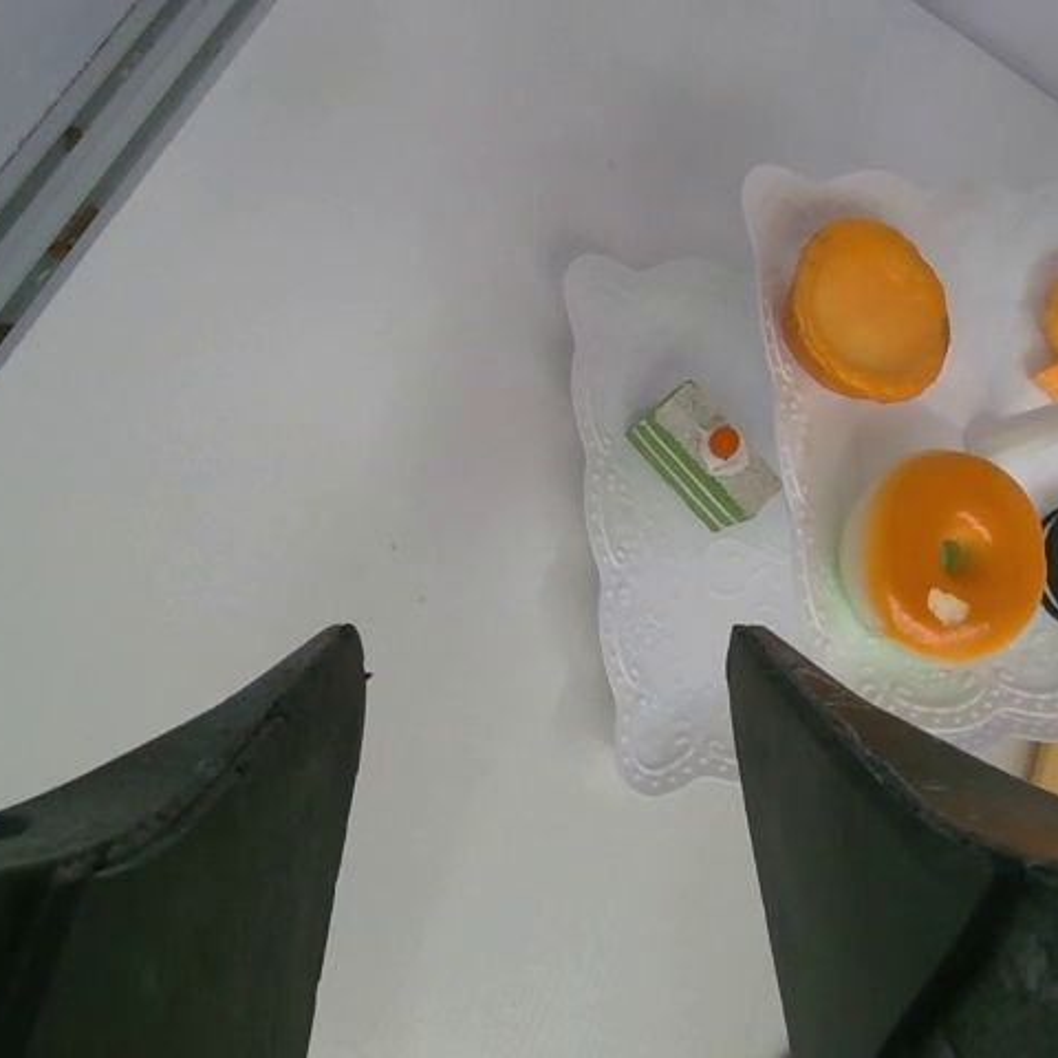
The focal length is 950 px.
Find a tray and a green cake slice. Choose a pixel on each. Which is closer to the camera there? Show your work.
Tray: at (1001, 236), depth ≈ 35.7 cm
Green cake slice: at (704, 457), depth ≈ 42.8 cm
Comparison: 35.7 < 42.8
Closer: tray
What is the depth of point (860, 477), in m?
0.311
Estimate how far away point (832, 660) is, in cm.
30.4
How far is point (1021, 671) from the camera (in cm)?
32.5
